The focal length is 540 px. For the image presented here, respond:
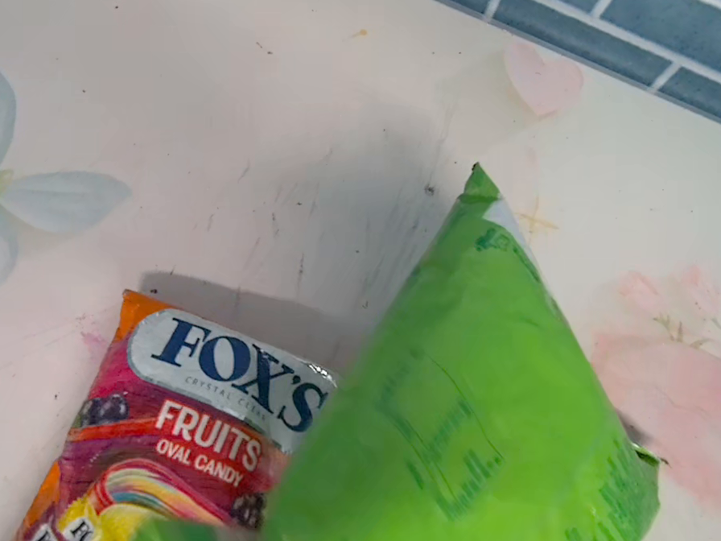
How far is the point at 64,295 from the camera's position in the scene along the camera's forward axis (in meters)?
0.256

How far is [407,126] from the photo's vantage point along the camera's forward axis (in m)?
0.323

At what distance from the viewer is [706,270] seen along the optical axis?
0.322 metres

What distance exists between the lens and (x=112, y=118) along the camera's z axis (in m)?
0.294

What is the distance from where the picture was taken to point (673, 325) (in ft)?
1.001

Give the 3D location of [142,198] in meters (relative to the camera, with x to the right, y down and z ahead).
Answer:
(-0.115, -0.034, 0.280)

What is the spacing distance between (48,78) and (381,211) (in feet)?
0.646

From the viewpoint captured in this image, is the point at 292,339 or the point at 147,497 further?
the point at 292,339

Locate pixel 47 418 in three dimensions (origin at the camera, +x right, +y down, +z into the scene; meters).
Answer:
(-0.142, 0.063, 0.236)

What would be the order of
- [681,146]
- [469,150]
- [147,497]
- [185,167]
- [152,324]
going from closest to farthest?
[147,497] → [152,324] → [185,167] → [469,150] → [681,146]

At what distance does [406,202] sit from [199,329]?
137mm

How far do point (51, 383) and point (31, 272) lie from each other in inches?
2.11

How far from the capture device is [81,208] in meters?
0.273

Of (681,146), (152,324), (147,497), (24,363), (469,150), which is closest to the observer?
(147,497)

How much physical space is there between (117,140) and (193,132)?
4.0 cm

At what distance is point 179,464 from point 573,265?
228 mm

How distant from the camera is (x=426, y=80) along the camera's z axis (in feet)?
1.109

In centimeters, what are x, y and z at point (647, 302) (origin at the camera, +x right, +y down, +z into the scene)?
(15.9, 1.8, 30.8)

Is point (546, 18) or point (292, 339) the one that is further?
point (546, 18)

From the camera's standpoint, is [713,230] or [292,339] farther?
[713,230]

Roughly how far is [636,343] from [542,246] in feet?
0.225

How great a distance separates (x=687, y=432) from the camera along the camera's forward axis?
11.19 inches

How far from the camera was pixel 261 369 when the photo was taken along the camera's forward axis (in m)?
0.216
